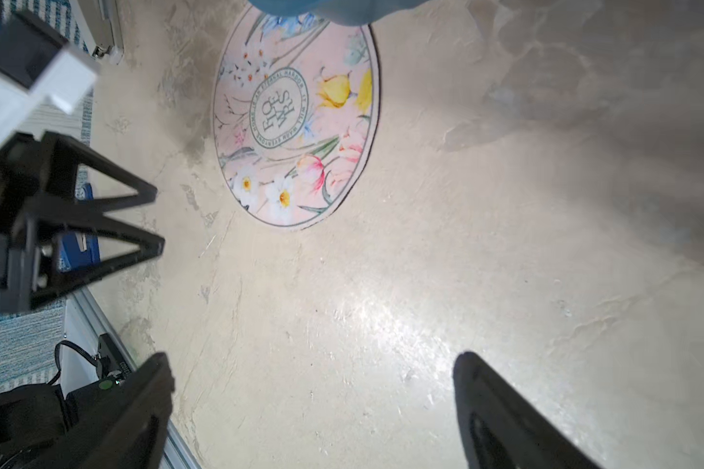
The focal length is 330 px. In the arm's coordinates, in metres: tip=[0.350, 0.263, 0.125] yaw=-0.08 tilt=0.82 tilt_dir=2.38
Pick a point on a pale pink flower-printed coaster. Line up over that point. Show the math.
Pale pink flower-printed coaster: at (297, 119)
Where the gripper would land: (443, 292)
Error right in the picture: about -0.107 m
Error up in the picture: about 0.104 m
Picture right, in the arm's axes = (cos(yaw), sin(yaw)) = (cos(-0.08), sin(-0.08)) = (0.997, -0.080)
Picture up, in the arm's axes = (-sin(yaw), cos(yaw)) = (0.080, 0.997)
Move = error right * picture right + error up * picture up = -0.107 * (0.997, -0.080) + 0.104 * (0.080, 0.997) = (-0.098, 0.112) m
Goal = tip + move = (0.350, 0.263) + (-0.098, 0.112) = (0.252, 0.375) m
Distance to move = sqrt((-0.098)^2 + 0.112^2) = 0.149 m
Lined up before the move (within 0.02 m)? 0.149 >= 0.02, so no
